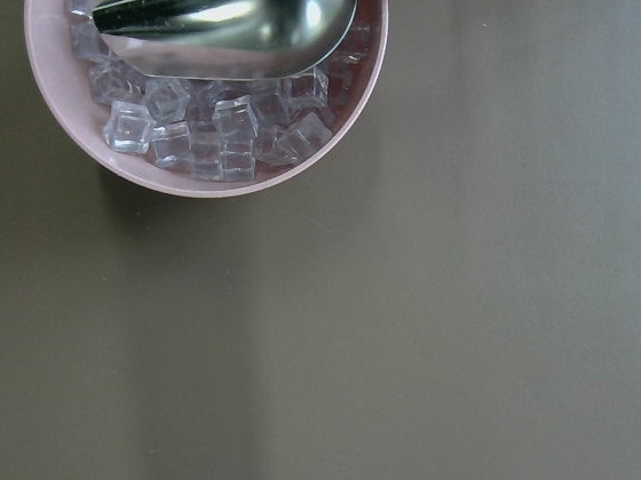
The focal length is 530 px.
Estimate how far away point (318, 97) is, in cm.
32.9
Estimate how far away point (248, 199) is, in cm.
39.1
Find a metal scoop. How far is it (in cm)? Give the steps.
Location: (242, 33)
Endpoints: (102, 33), (345, 33)
Size in pixels = 345 − 102 = 243 px
Physical size ≈ 14.1 cm
Distance from the camera = focal length × physical size ÷ size in pixels = 530 × 14.1 ÷ 243 = 30.8 cm
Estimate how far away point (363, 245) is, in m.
0.393
